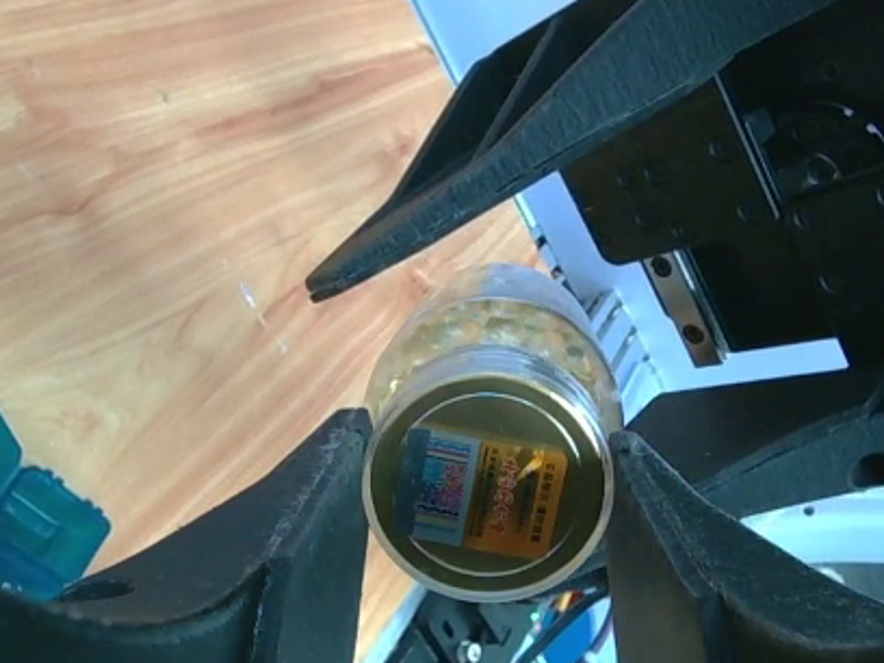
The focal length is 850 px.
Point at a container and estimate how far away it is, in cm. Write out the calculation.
Position in the image: (492, 397)
Edge pixels: (373, 425), (605, 438)
Apparent size = sqrt((605 - 373)**2 + (438 - 425)**2) = 232 px
Real size ~ 3.6 cm
Depth = focal length * real size / apparent size = 850 * 3.6 / 232 = 13.2 cm
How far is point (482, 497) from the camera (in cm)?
13.1
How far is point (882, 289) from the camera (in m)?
0.17
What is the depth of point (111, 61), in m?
0.39
